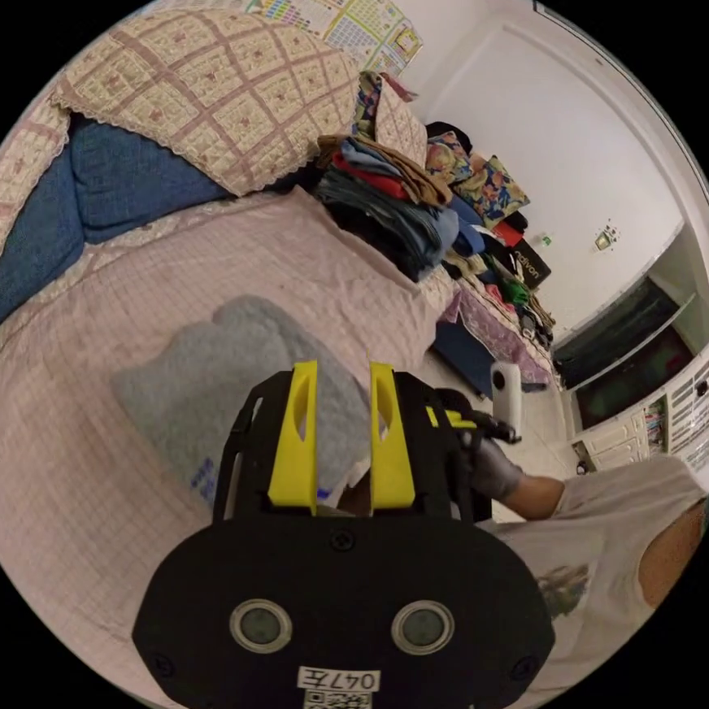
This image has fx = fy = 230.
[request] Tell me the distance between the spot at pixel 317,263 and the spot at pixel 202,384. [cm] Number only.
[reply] 40.1
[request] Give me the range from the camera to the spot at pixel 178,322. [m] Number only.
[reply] 0.302
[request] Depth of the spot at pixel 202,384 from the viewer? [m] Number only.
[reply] 0.277
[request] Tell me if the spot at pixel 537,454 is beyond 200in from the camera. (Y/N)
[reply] N
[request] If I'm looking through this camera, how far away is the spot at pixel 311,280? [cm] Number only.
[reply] 50.3
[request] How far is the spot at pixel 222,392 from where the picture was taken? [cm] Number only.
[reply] 28.8
